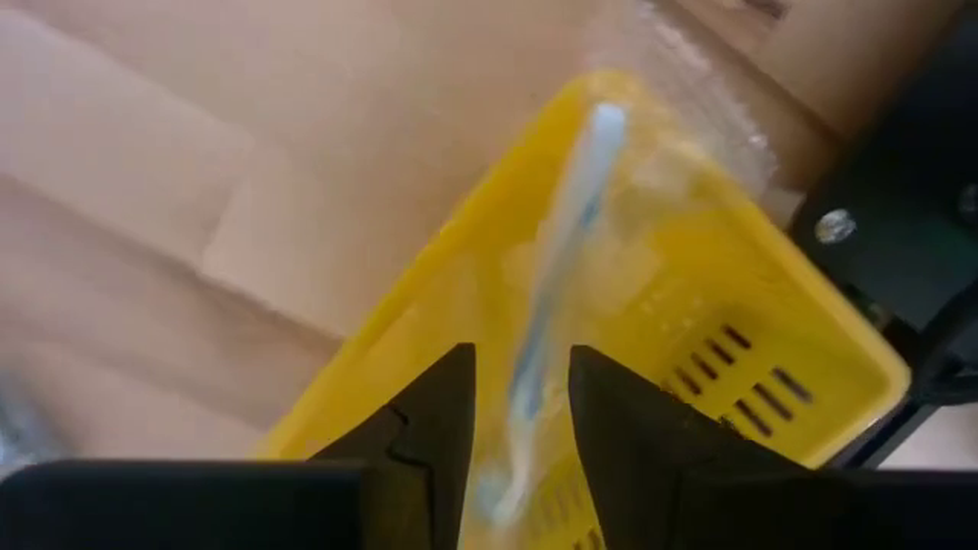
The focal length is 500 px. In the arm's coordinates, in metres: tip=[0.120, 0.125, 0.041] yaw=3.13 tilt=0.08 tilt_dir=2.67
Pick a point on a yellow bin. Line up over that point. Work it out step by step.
Yellow bin: at (731, 326)
Going straight down, the gripper lands at: (510, 288)
Offset right in the image ≈ 0.064 m
Offset up in the image ≈ -0.009 m
Image right, in the arm's axes = (cos(yaw), sin(yaw)) = (cos(3.13), sin(3.13)) = (-1.000, 0.012)
Image up, in the arm's axes = (-sin(yaw), cos(yaw)) = (-0.012, -1.000)
Move = offset right × image right + offset up × image up = 0.064 × (-1.000, 0.012) + (-0.009) × (-0.012, -1.000) = (-0.064, 0.010) m
Goal = tip + move = (0.120, 0.125) + (-0.064, 0.010) = (0.056, 0.135) m
Distance to move = √((-0.064)² + 0.010²) = 0.065 m
Lined up before the move (within 0.02 m)? 0.065 ≥ 0.02, so no
